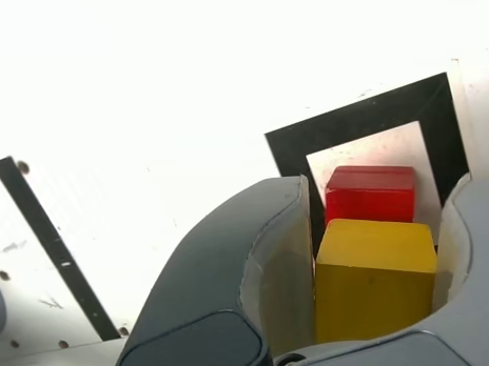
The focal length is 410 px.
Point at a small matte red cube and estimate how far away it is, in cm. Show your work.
Position in the image: (376, 194)
Edge pixels: (326, 195), (414, 195)
Size in pixels = 414 - 326 = 88 px
Physical size ≈ 4.0 cm
Depth = focal length × physical size / size in pixels = 410 × 4.0 / 88 = 18.6 cm
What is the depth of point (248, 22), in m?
0.205
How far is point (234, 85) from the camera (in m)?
0.219
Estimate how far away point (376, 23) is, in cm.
19.3
